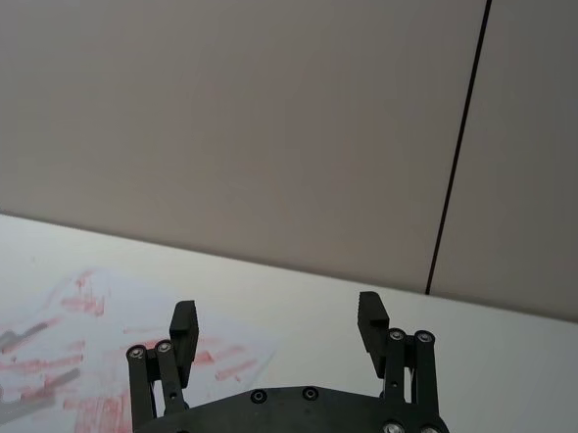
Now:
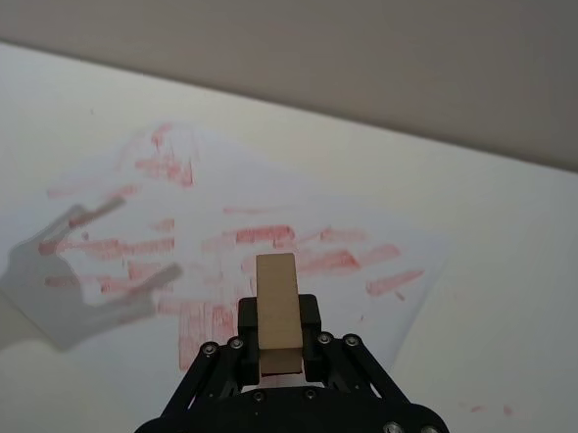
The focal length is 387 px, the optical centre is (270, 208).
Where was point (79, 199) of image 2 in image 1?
[13, 331]
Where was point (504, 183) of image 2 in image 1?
[327, 295]
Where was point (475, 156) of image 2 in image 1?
[312, 277]
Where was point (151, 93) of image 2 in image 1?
[80, 247]
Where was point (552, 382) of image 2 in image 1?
hidden
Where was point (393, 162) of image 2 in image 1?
[253, 286]
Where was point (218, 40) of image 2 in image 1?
[133, 207]
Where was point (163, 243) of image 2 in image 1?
[73, 358]
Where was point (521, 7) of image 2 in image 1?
[314, 184]
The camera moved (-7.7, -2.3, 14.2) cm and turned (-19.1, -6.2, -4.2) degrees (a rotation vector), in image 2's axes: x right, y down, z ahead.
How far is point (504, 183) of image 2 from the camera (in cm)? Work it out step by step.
In image 1: (327, 295)
Lens distortion: small
Without the rotation = (327, 295) rotated by (19.1, 6.2, 4.2) degrees = (368, 170)
Shift in x = 368 - 504 = -136 px
Pixels from centre = 368 - 270 = 98 px
Depth = (focal length × move right - pixels from centre × move ahead) / shift = (387 × (-7.7) - 98 × 14.2) / (-136) = (-2979.9 - 1391.6) / (-136) = -4371.5 / (-136) = 32.1 cm
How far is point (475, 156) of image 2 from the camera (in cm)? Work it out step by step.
In image 1: (312, 277)
Lens distortion: small
Without the rotation = (312, 277) rotated by (19.1, 6.2, 4.2) degrees = (355, 151)
Shift in x = 355 - 475 = -120 px
Pixels from centre = 355 - 270 = 85 px
Depth = (focal length × move right - pixels from centre × move ahead) / shift = (387 × (-7.7) - 85 × 14.2) / (-120) = (-2979.9 - 1207) / (-120) = -4186.9 / (-120) = 34.9 cm
